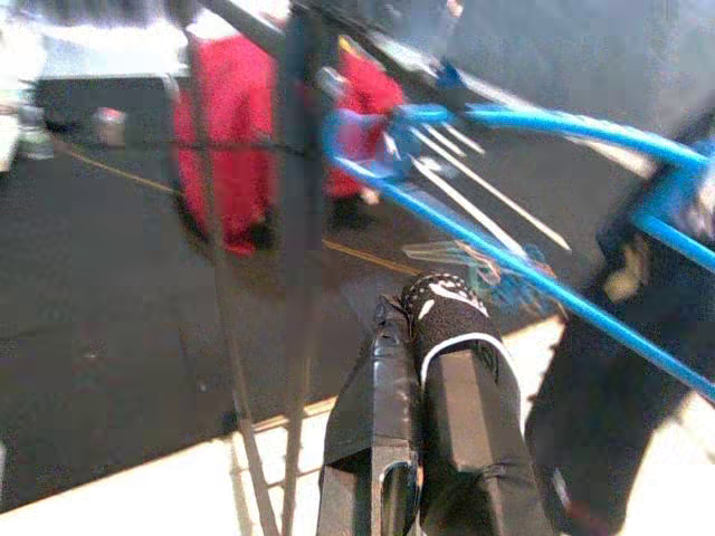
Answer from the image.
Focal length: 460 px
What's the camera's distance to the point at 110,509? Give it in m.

Estimated at 0.781 m.

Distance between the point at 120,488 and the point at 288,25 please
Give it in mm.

I'd say 868 mm.

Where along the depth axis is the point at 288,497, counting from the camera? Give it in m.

It's about 0.548 m away.

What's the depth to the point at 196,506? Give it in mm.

The point at 196,506 sits about 800 mm away.

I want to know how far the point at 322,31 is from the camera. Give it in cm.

About 24.1 cm from the camera.

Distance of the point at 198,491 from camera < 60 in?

Yes.

